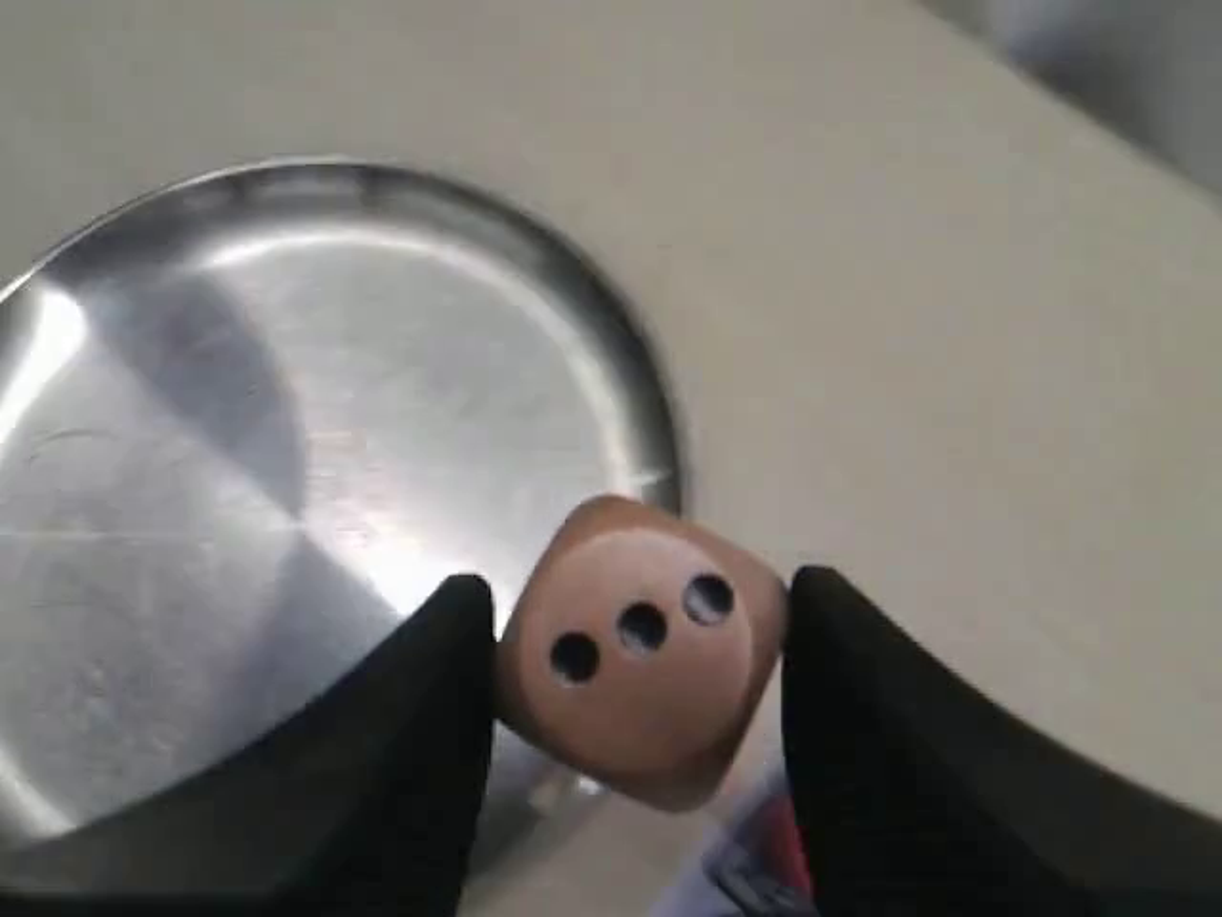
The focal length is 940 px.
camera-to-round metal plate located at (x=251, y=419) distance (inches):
12.2
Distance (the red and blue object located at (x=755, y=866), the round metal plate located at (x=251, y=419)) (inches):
8.3
